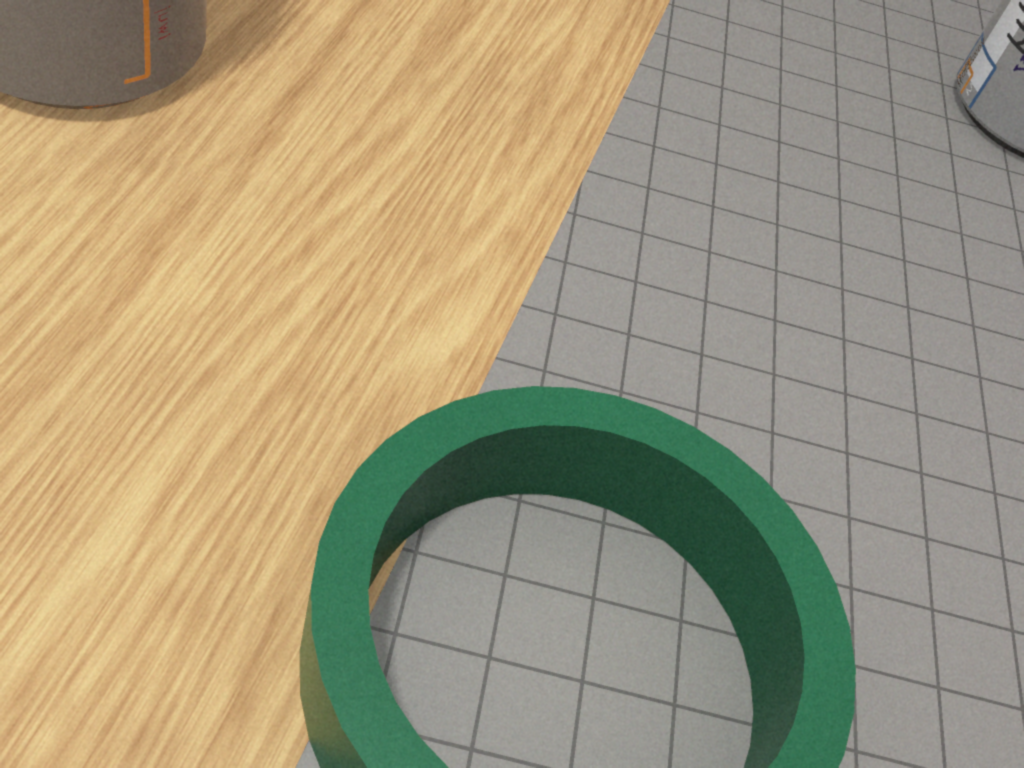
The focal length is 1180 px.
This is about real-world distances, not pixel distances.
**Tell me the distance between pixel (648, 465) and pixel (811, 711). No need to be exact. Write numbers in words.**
Fifty-five millimetres.

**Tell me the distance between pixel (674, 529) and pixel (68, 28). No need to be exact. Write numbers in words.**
One hundred sixty-nine millimetres.

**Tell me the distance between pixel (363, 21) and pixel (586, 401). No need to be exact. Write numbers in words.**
One hundred fifty-four millimetres.

